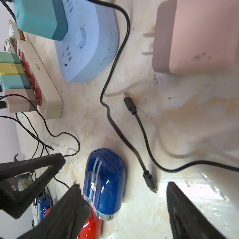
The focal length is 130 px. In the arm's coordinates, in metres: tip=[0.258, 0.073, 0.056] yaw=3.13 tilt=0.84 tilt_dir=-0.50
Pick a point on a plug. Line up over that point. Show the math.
Plug: at (150, 181)
Going straight down, the gripper lands at: (157, 168)
Error right in the picture ≈ -0.007 m
Error up in the picture ≈ -0.015 m
Picture right, in the arm's axes = (cos(yaw), sin(yaw)) = (cos(3.13), sin(3.13)) = (-1.000, 0.012)
Picture up, in the arm's axes = (-sin(yaw), cos(yaw)) = (-0.012, -1.000)
Move = error right × picture right + error up × picture up = -0.007 × (-1.000, 0.012) + (-0.015) × (-0.012, -1.000) = (0.007, 0.015) m
Goal = tip + move = (0.258, 0.073) + (0.007, 0.015) = (0.265, 0.088) m
Distance to move = √(0.007² + 0.015²) = 0.017 m
Lined up before the move (within 0.02 m)? 0.017 < 0.02, so yes
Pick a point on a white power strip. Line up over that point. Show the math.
White power strip: at (40, 83)
Going straight down, the gripper lands at: (157, 168)
Error right in the picture ≈ -0.256 m
Error up in the picture ≈ 0.091 m
Picture right, in the arm's axes = (cos(yaw), sin(yaw)) = (cos(3.13), sin(3.13)) = (-1.000, 0.012)
Picture up, in the arm's axes = (-sin(yaw), cos(yaw)) = (-0.012, -1.000)
Move = error right × picture right + error up × picture up = -0.256 × (-1.000, 0.012) + 0.091 × (-0.012, -1.000) = (0.255, -0.094) m
Goal = tip + move = (0.258, 0.073) + (0.255, -0.094) = (0.513, -0.021) m
Distance to move = √(0.255² + (-0.094)²) = 0.272 m
Lined up before the move (within 0.02 m)? 0.272 ≥ 0.02, so no
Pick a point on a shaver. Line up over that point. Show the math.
Shaver: at (104, 181)
Going straight down, the gripper lands at: (157, 168)
Error right in the picture ≈ -0.050 m
Error up in the picture ≈ -0.024 m
Picture right, in the arm's axes = (cos(yaw), sin(yaw)) = (cos(3.13), sin(3.13)) = (-1.000, 0.012)
Picture up, in the arm's axes = (-sin(yaw), cos(yaw)) = (-0.012, -1.000)
Move = error right × picture right + error up × picture up = -0.050 × (-1.000, 0.012) + (-0.024) × (-0.012, -1.000) = (0.050, 0.023) m
Goal = tip + move = (0.258, 0.073) + (0.050, 0.023) = (0.308, 0.096) m
Distance to move = √(0.050² + 0.023²) = 0.055 m
Lined up before the move (within 0.02 m)? 0.055 ≥ 0.02, so no
